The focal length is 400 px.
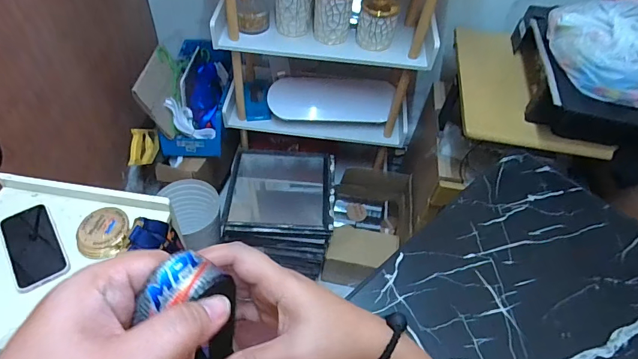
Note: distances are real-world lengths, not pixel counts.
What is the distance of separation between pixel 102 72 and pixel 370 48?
0.83 meters

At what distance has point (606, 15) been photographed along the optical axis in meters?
0.95

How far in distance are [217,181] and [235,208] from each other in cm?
15.3

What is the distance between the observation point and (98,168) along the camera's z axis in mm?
1213

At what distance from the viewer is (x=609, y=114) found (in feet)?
2.98

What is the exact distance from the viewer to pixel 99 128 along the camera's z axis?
122.4cm

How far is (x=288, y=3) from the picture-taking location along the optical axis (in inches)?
43.76

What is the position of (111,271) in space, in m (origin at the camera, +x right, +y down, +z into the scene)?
(-0.098, 0.043, 0.184)

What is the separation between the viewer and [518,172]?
940mm

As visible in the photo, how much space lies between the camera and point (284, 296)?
0.27 metres

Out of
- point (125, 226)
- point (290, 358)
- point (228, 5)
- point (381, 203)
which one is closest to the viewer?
point (290, 358)

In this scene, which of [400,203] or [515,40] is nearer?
[515,40]

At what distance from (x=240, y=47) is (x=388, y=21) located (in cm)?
42.4

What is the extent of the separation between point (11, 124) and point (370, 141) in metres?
1.00

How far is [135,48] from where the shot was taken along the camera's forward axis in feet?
4.71

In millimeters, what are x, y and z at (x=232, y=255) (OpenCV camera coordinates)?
(-59, 52, 269)

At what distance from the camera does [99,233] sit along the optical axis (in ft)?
2.00

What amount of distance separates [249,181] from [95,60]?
67.8 centimetres

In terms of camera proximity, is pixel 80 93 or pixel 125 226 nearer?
pixel 125 226

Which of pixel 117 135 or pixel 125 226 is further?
pixel 117 135

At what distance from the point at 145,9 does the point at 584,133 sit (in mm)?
1474

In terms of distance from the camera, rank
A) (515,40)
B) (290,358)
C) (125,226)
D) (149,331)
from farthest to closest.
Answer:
(515,40)
(125,226)
(290,358)
(149,331)

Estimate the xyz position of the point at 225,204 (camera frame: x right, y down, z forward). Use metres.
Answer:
(-0.303, 0.082, 1.286)
